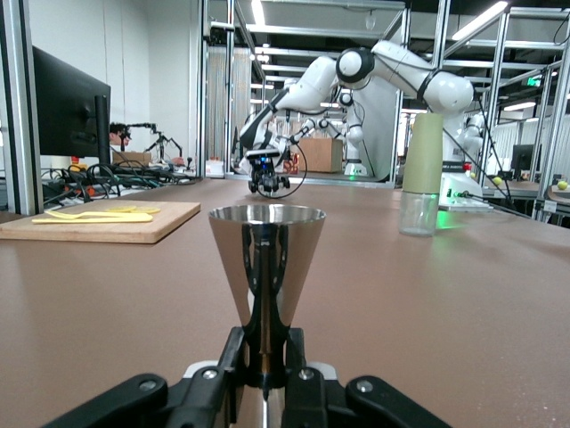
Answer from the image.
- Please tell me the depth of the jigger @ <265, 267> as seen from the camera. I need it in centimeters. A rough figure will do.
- Approx. 12 centimeters.
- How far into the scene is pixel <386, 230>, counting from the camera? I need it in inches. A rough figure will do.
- Approx. 28 inches.
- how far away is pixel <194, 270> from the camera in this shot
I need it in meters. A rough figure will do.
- Approx. 0.41 meters.
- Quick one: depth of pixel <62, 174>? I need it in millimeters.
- Approx. 1044 millimeters.
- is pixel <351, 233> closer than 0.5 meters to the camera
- No.
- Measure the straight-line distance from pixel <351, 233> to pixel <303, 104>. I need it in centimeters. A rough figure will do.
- Approx. 60 centimeters.
